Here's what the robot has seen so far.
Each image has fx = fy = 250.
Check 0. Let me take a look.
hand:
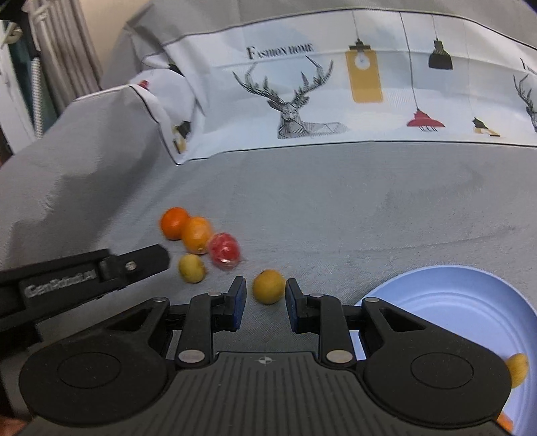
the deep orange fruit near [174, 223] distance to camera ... 268 mm
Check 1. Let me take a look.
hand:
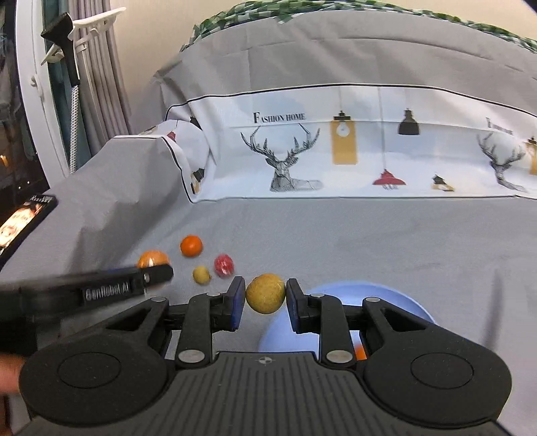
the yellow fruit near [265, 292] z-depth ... 132 mm
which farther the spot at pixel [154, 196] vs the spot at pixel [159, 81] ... The spot at pixel [159, 81]
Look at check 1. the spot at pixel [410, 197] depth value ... 471 mm
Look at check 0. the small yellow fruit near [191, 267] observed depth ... 220 mm
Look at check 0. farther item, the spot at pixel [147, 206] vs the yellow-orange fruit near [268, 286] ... The spot at pixel [147, 206]
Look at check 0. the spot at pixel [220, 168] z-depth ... 378 mm
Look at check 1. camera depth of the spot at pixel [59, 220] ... 270 mm
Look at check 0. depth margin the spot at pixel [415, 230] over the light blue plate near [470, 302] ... 77 mm
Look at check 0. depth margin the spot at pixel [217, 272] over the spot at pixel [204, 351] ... 176 mm
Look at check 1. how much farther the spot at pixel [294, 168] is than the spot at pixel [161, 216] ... 127 mm
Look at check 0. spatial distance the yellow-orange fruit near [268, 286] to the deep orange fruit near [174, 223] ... 139 mm
